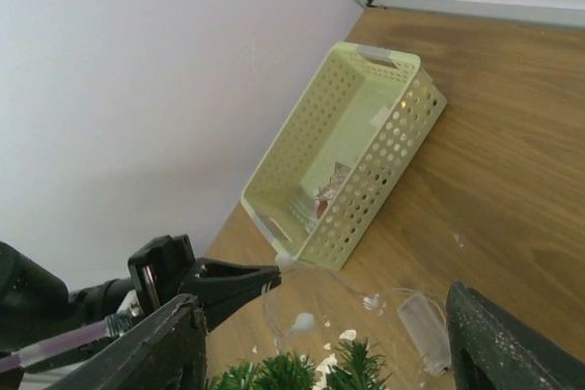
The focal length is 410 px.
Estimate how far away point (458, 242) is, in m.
0.436
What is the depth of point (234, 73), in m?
0.775
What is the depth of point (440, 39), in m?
0.592
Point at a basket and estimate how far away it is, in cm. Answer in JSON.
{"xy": [369, 107], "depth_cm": 63.8}
